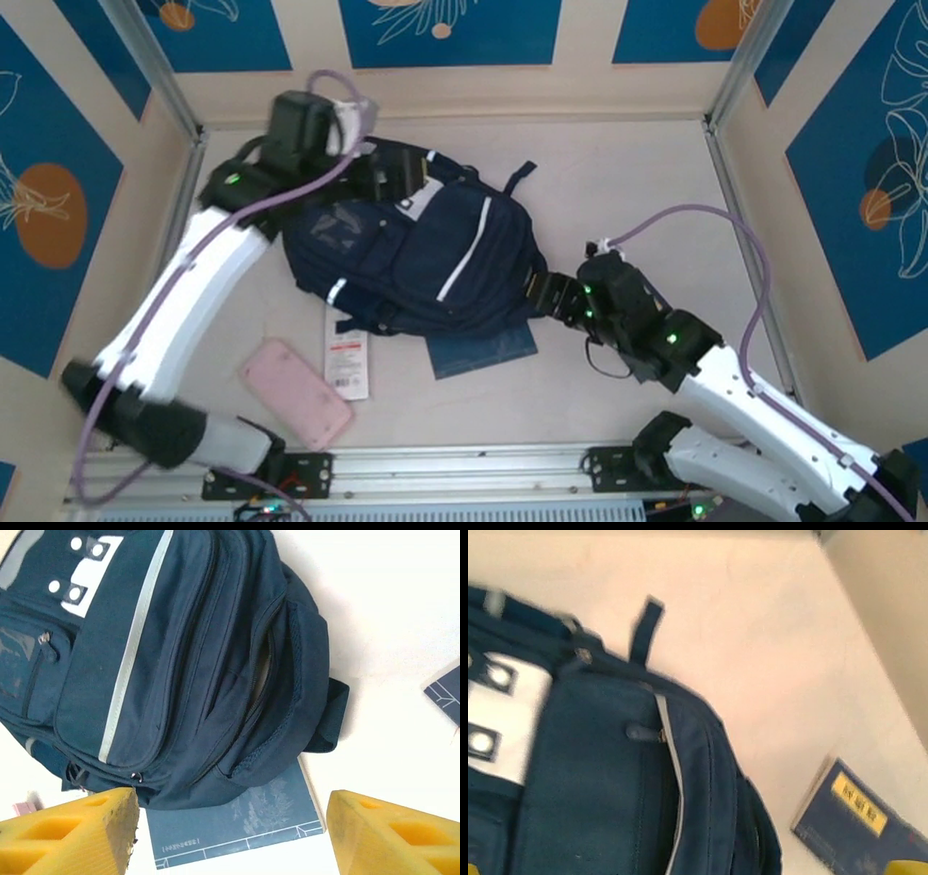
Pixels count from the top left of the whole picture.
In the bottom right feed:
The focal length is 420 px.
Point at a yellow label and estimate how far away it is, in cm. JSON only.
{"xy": [859, 800], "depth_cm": 55.5}
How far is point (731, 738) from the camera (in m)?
0.517
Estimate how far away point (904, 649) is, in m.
0.729
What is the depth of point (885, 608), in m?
0.745
